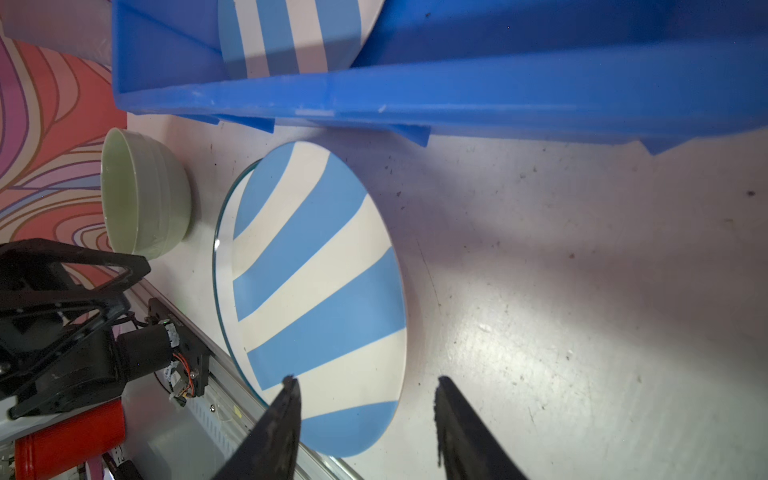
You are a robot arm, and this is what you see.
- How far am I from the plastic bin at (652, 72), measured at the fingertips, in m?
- Looks like 0.105 meters.
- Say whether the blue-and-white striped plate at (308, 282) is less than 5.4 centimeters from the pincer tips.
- No.
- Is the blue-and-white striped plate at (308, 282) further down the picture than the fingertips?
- No.
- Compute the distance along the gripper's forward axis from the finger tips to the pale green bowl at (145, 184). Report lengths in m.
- 0.229 meters from the fingertips.
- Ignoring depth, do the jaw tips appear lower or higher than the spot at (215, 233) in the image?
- The jaw tips are lower in the image.
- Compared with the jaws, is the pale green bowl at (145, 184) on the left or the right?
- Left, as far as I can tell.
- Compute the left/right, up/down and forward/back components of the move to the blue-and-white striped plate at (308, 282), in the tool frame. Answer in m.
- Move the gripper 0.041 meters to the left, 0.023 meters down and 0.095 meters forward.
